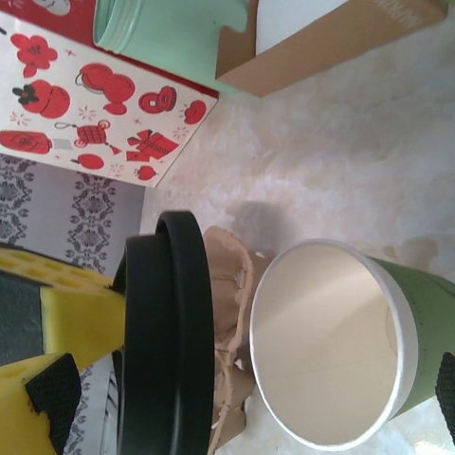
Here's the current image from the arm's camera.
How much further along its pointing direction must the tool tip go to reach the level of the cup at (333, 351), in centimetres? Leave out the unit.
8.4
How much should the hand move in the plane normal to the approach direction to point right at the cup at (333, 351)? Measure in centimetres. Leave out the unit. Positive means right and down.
(4.1, 7.4)
